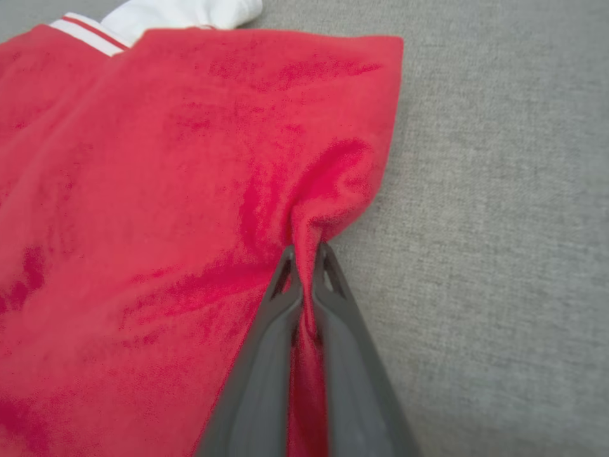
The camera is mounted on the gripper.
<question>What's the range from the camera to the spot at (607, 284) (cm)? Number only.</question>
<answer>9.6</answer>
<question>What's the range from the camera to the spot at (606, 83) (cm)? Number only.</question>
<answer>12.4</answer>
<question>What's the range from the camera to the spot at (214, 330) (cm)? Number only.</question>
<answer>10.4</answer>
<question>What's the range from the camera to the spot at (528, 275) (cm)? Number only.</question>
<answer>10.0</answer>
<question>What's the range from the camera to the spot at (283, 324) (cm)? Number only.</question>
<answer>7.3</answer>
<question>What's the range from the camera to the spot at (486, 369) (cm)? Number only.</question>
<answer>9.3</answer>
